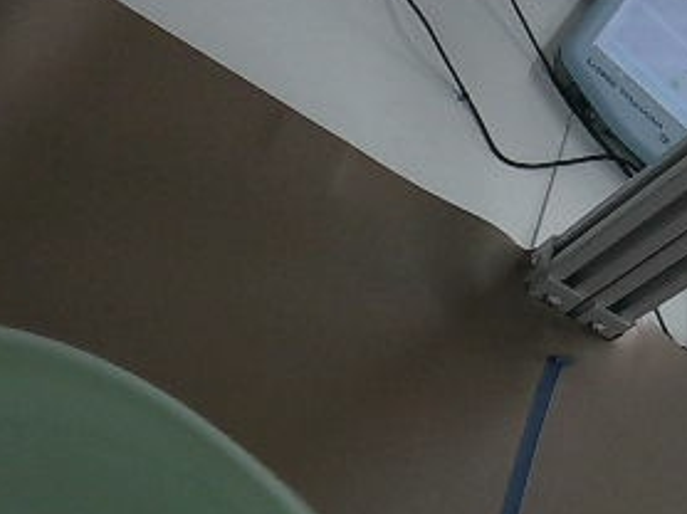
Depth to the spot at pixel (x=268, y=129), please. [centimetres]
61.2 centimetres
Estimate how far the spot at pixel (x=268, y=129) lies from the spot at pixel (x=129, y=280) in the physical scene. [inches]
4.8 inches
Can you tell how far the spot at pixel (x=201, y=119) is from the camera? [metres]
0.600 metres
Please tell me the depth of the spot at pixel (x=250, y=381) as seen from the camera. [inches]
21.1 inches
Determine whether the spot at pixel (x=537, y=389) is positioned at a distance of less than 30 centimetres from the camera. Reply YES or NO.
NO
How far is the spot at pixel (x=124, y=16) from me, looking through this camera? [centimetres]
61.6 centimetres
